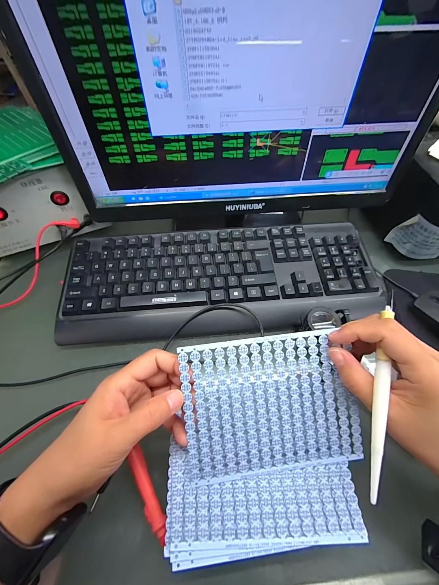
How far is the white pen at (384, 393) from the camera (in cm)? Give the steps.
Edge pixels: (386, 305), (374, 505)
Actual span across the view ≈ 15.0 cm
Span in the image = √((386 - 374)² + (505 - 305)²) = 200 px
Focal length ≈ 230 px
Depth = focal length · actual span / span in the image = 230 · 15.0 / 200 = 17.2 cm
